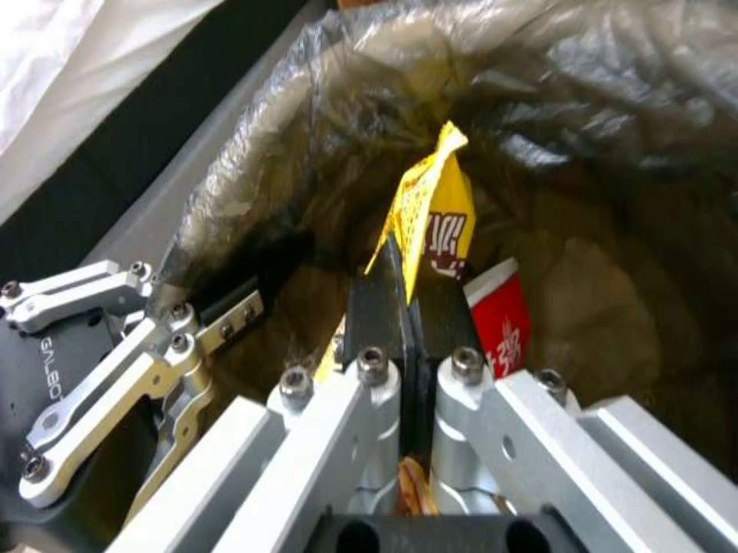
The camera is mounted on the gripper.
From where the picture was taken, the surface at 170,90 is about 30 in away.
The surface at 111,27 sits 25 in from the camera.
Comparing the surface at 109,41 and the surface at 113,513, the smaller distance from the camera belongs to the surface at 113,513.
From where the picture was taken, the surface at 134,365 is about 5 in away.
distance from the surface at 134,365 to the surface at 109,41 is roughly 28 in
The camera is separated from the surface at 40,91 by 22 in.
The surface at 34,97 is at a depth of 22 in.
